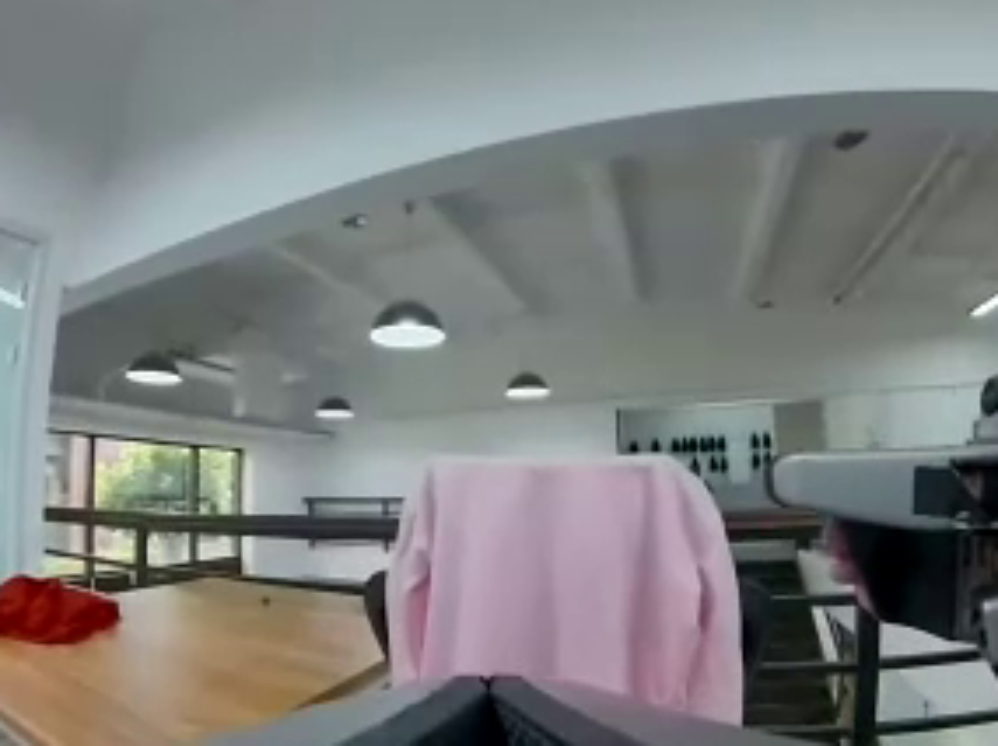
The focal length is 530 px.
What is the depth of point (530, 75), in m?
1.65
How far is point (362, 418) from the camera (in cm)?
760.2
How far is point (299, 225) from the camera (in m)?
2.09
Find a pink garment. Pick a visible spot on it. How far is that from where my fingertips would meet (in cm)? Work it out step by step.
Where the fingertips would meet: at (517, 662), depth: about 11.0 cm
Pink garment: at (569, 576), depth: about 52.0 cm
Ahead = object depth - fingertip depth = 52.0 - 11.0 = 41.0 cm
Right of the fingertips: about 8.1 cm
Down from the fingertips: about 10.5 cm
Straight-line distance = sqrt(ahead^2 + right^2 + down^2) = sqrt(41.0^2 + 8.1^2 + 10.5^2) = 43.1 cm
